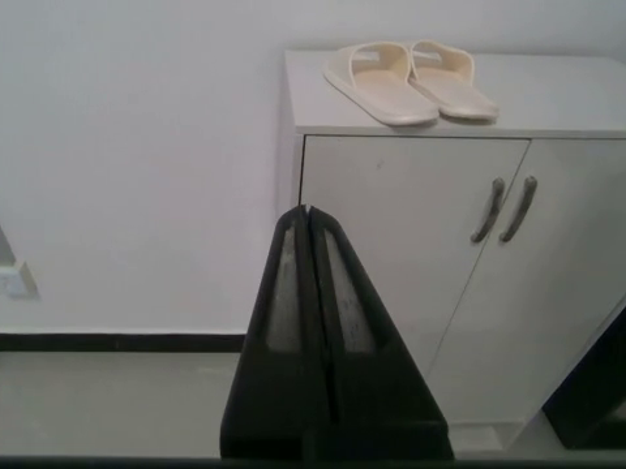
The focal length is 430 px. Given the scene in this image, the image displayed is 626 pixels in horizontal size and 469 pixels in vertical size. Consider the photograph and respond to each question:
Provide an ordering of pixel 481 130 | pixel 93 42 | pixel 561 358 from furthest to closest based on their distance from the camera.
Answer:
pixel 561 358 → pixel 93 42 → pixel 481 130

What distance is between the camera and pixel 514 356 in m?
0.592

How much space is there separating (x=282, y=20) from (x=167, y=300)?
1.644ft

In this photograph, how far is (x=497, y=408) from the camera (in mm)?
686

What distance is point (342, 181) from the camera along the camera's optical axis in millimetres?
380

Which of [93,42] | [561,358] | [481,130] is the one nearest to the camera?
[481,130]

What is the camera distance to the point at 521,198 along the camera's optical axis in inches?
16.67

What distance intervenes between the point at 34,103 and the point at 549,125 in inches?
22.86

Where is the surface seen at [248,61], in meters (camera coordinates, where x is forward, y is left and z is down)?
(0.524, 0.082, -0.215)

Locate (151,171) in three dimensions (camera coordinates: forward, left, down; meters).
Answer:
(0.591, 0.232, -0.091)

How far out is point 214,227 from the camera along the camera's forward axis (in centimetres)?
66.2

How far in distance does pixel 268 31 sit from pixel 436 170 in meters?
0.274

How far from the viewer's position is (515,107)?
0.418 m

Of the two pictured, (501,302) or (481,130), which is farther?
(501,302)

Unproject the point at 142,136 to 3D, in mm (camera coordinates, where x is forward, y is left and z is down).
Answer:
(559, 232, -134)

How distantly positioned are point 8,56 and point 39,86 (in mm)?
45

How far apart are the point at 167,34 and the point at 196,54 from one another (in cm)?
3.9

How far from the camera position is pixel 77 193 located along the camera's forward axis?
1.953 ft

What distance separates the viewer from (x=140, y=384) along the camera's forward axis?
771 mm

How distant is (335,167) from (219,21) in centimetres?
26.3

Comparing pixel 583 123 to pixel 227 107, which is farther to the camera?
pixel 227 107

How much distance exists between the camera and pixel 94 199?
60.5cm
